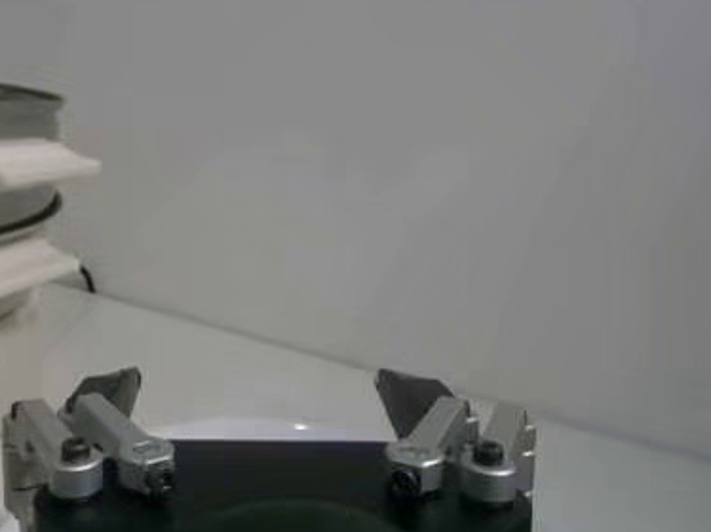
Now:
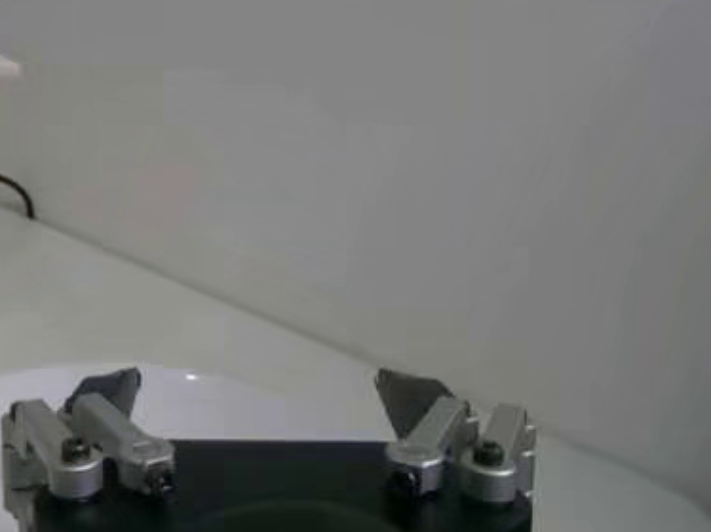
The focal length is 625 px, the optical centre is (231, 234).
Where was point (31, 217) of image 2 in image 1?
[92, 291]
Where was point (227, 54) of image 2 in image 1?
[263, 116]
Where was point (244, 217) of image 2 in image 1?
[298, 267]
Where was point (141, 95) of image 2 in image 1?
[186, 164]
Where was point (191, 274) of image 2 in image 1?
[253, 327]
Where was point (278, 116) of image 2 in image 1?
[320, 168]
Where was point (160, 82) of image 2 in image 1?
[203, 150]
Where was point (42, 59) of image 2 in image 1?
[88, 142]
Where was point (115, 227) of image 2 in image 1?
[174, 290]
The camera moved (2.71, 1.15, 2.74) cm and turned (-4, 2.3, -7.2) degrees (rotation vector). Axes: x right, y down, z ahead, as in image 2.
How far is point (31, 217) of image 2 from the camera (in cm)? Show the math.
Match in image 1: (92, 291)
Lens distortion: small
Corrected for the turn = (92, 291) rotated by (4, -2.3, 7.2) degrees = (63, 228)
Parallax in x = 63 − 31 = 32 px
Pixels from centre = 63 − 231 = -168 px
Depth = (focal length × move right − pixels from centre × move ahead) ÷ parallax = (625 × 2.71 − (-168) × 2.74) ÷ 32 = (1693.75 − (-460.32)) ÷ 32 = 2154.07 ÷ 32 = 67.3 cm
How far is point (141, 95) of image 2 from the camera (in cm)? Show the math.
Match in image 1: (186, 164)
Lens distortion: small
Corrected for the turn = (186, 164) rotated by (4, -2.3, 7.2) degrees = (172, 112)
Parallax in x = 172 − 141 = 31 px
Pixels from centre = 172 − 231 = -59 px
Depth = (focal length × move right − pixels from centre × move ahead) ÷ parallax = (625 × 2.71 − (-59) × 2.74) ÷ 31 = (1693.75 − (-161.66)) ÷ 31 = 1855.41 ÷ 31 = 59.9 cm
